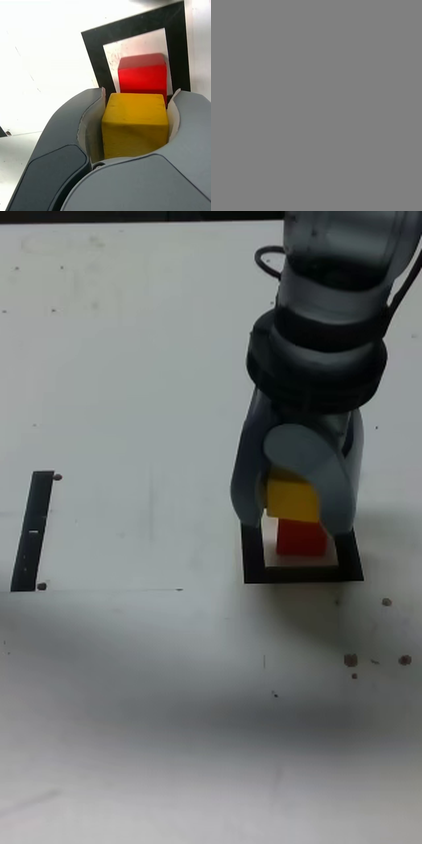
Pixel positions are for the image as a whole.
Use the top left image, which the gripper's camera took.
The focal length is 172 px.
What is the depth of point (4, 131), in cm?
26.3
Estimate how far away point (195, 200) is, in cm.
4.8
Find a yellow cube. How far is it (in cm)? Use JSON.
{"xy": [135, 124], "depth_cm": 10.4}
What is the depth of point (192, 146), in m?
0.064
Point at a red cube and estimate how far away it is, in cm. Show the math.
Pixel: (142, 78)
Endpoints: (118, 78), (167, 78)
Apparent size = 167 - 118 = 49 px
Physical size ≈ 4.0 cm
Distance from the camera = focal length * physical size / apparent size = 172 * 4.0 / 49 = 14.0 cm
